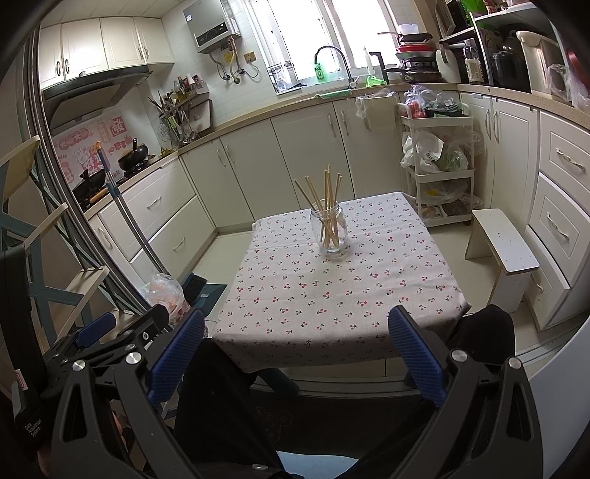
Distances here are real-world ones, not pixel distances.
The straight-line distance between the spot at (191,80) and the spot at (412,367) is 2.2 m.
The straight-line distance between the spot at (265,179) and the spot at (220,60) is 1.2 m.
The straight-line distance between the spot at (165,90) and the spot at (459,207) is 2.6 m.
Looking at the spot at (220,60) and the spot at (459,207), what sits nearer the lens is the spot at (459,207).
